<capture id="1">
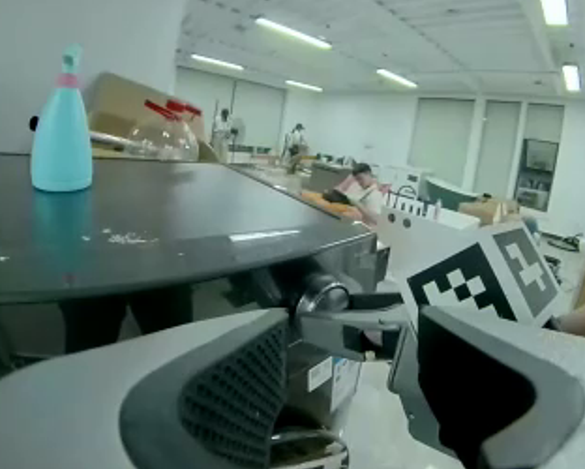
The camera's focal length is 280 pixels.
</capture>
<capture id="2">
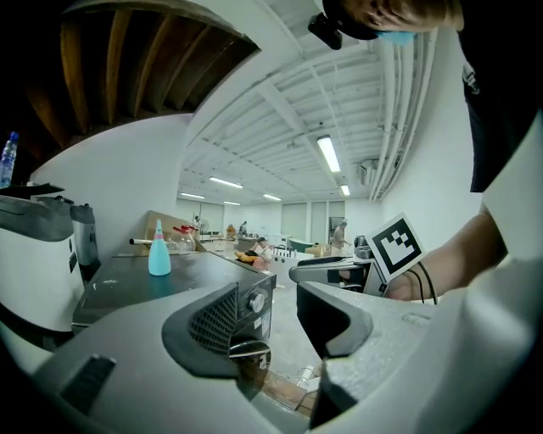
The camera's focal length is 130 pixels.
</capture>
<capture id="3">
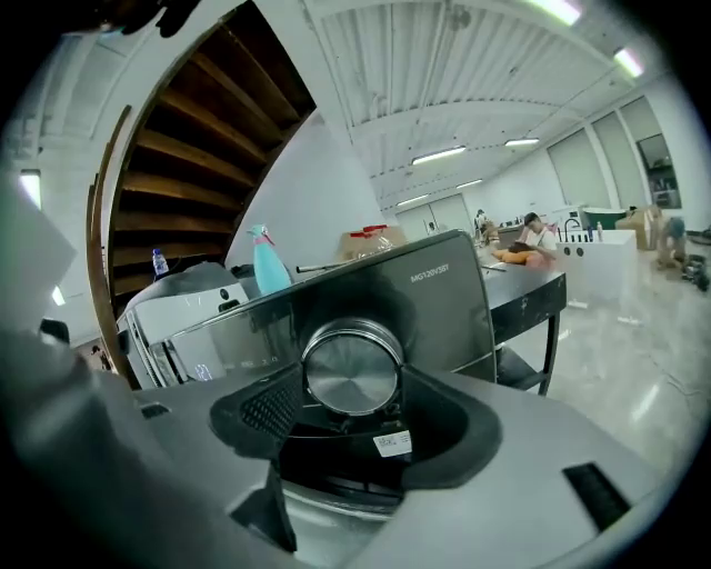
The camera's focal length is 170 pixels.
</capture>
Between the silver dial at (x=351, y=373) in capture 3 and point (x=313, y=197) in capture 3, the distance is 1.77 m.
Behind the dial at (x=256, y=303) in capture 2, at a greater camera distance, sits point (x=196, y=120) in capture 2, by 1.02 m.
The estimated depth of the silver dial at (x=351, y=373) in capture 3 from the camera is 0.09 m.
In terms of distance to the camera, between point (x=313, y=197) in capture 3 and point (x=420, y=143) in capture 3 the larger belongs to point (x=420, y=143) in capture 3.
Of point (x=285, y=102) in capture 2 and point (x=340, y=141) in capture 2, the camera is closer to point (x=285, y=102) in capture 2.
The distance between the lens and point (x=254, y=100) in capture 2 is 1.36 m.
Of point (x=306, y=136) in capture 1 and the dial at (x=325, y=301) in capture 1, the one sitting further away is point (x=306, y=136) in capture 1.
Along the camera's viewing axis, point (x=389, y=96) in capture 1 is 4.68 m out.
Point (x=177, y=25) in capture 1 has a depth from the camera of 1.80 m.
